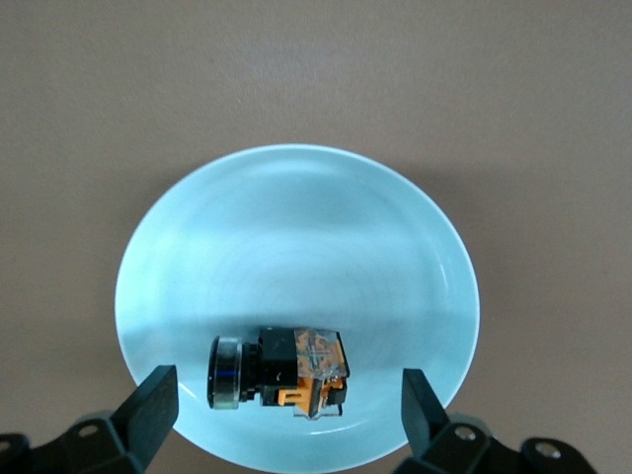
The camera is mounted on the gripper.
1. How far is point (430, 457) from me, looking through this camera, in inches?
Depth: 3.7 in.
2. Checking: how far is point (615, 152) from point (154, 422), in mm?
Roughly 239 mm in a straight line.
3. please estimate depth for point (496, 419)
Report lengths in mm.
It's roughly 232 mm from the lens.
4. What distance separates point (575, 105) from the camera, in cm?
Its depth is about 18.5 cm.
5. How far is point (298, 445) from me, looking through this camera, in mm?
I'd estimate 227 mm.
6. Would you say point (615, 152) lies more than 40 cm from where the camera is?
No.
